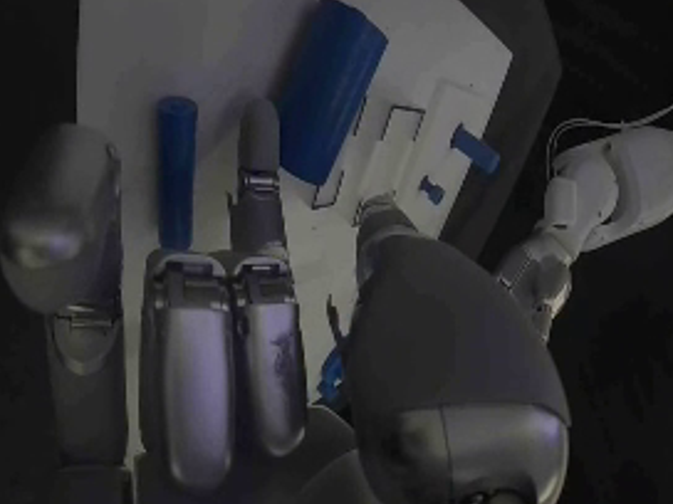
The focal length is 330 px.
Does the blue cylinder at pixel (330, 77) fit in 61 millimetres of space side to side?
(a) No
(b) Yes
(b) Yes
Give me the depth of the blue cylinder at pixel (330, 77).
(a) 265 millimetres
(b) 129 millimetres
(b) 129 millimetres
